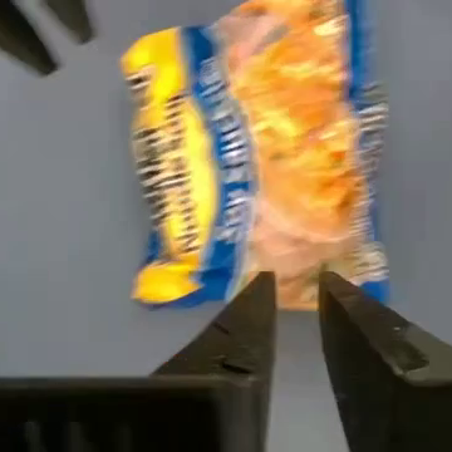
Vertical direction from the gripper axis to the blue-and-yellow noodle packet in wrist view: up
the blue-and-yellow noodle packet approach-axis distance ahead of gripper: 5.5 cm
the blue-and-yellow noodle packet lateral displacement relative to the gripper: left by 1.3 cm
